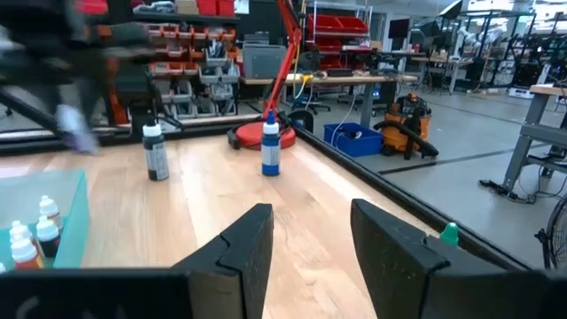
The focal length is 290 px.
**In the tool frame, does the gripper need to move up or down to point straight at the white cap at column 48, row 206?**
Move down.

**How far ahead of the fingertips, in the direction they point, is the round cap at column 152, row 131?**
37.1 cm forward.

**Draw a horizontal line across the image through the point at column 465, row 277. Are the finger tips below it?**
No.

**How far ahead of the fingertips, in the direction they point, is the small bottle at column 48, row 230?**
16.4 cm forward.

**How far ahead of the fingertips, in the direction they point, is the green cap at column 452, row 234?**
7.0 cm forward.

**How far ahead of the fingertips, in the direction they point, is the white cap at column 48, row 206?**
20.6 cm forward.

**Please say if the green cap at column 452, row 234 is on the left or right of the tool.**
Right, no doubt.

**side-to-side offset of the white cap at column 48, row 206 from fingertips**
It's 29.8 cm to the left.

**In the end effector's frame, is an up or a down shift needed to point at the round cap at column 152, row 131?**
In the gripper's frame, the vertical direction toward the round cap at column 152, row 131 is down.

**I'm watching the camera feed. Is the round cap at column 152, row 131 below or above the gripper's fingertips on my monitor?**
In the image, the round cap at column 152, row 131 is above the gripper's fingertips.

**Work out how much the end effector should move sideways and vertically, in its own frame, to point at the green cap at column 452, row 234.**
You'd move 10.4 cm to the right and 6.1 cm down.

